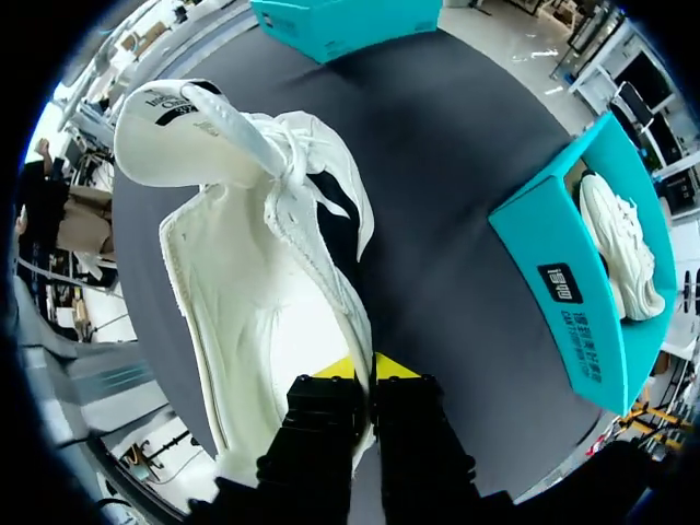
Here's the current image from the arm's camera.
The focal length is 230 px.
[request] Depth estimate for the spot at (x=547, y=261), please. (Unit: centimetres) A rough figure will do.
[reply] 20 cm
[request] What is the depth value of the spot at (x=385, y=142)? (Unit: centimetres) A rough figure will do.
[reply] 28 cm
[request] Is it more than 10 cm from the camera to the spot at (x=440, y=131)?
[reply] Yes
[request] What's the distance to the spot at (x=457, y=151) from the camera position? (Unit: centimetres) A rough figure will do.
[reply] 27 cm
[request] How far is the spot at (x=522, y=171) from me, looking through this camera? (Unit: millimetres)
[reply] 266 mm
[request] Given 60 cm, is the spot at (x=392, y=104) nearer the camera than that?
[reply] Yes
